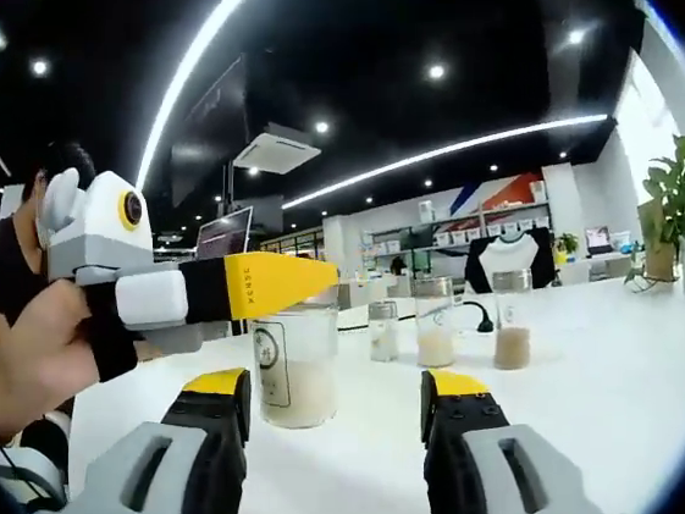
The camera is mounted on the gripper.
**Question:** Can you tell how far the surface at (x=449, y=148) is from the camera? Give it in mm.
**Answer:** 3359 millimetres

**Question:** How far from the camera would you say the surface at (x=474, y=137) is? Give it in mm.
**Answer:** 3276 millimetres

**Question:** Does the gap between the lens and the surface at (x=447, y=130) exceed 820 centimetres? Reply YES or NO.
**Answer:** NO

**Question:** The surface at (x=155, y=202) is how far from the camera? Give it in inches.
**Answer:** 167 inches

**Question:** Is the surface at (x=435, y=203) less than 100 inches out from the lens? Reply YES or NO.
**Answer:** NO

